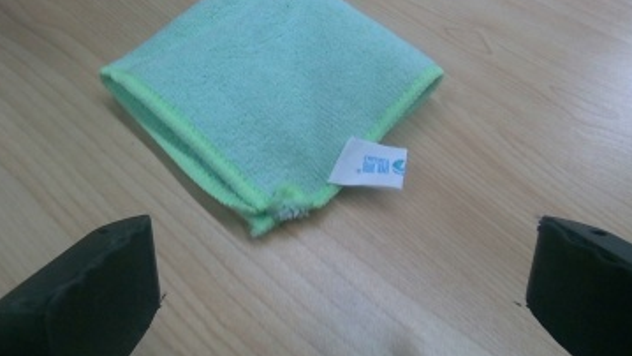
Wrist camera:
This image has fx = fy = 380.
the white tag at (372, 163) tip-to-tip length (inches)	1.1
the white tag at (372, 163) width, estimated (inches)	0.7
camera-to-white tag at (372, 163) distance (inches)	6.4
